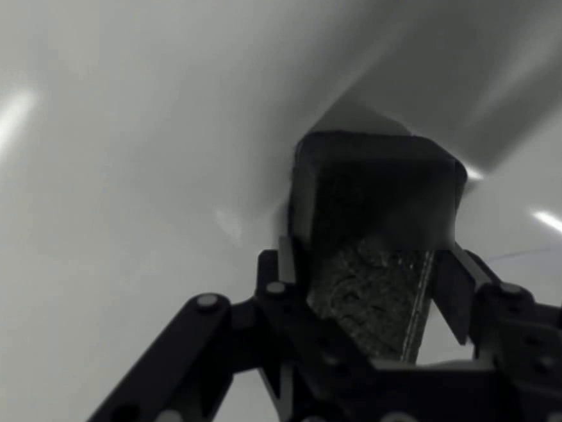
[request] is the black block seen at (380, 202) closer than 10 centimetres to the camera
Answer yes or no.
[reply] No.
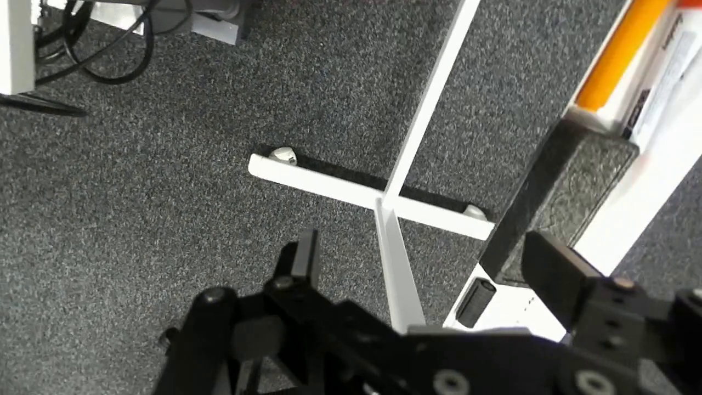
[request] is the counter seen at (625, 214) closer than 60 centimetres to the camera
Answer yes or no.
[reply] Yes.
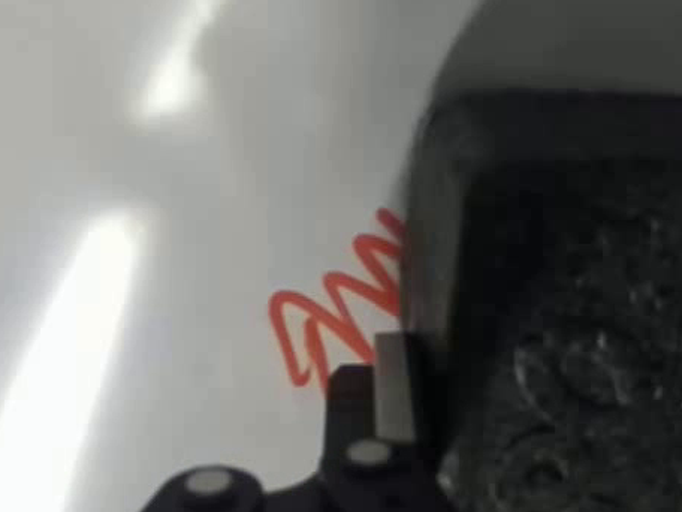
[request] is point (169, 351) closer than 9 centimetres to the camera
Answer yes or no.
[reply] No.
